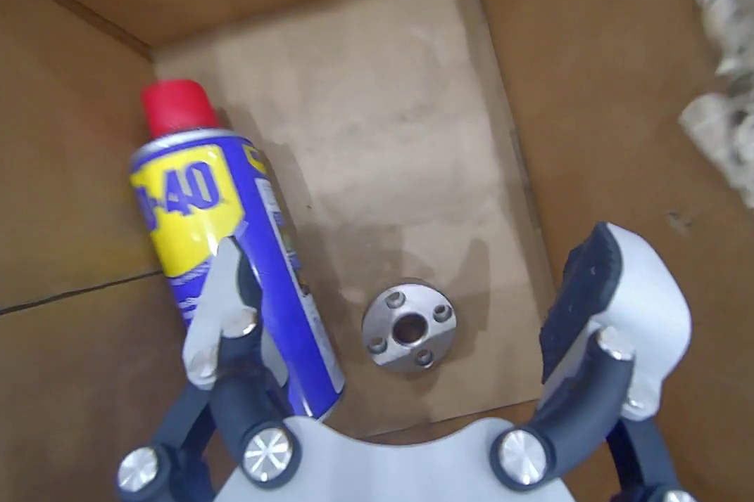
> is the flange located at [408, 328] thinner than 3 cm across
(1) Yes (2) No
(2)
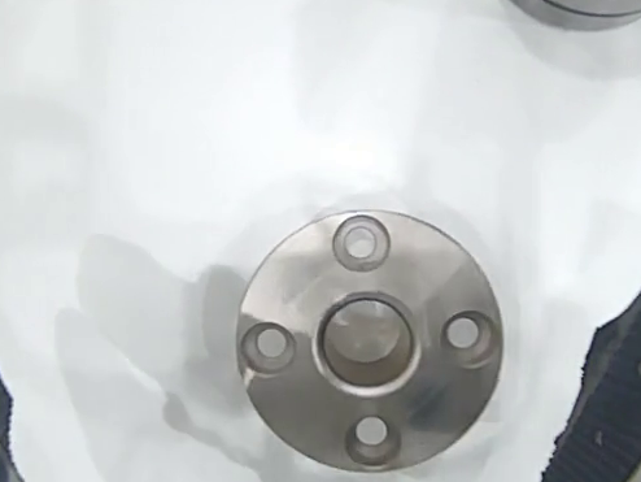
> is the round metal flange located at [373, 354] thinner than 12 cm across
(1) Yes (2) No
(1)
